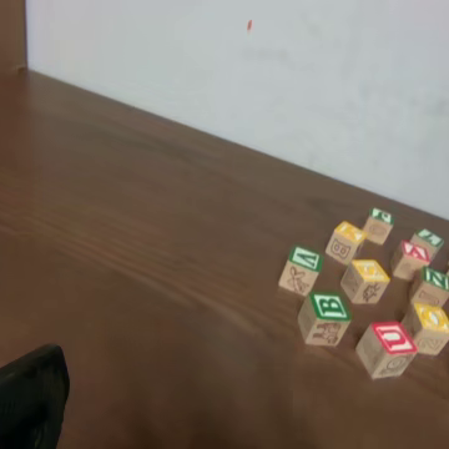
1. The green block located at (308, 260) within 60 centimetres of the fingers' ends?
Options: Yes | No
Yes
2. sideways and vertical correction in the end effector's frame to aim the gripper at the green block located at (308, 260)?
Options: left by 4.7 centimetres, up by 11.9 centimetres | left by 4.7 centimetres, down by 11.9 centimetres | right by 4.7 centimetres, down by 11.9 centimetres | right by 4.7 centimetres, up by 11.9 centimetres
right by 4.7 centimetres, down by 11.9 centimetres
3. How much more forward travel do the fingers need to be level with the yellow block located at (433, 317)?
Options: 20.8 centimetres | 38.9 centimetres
20.8 centimetres
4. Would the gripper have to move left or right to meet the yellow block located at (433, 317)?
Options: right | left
right
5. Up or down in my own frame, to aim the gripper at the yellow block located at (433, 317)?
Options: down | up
down
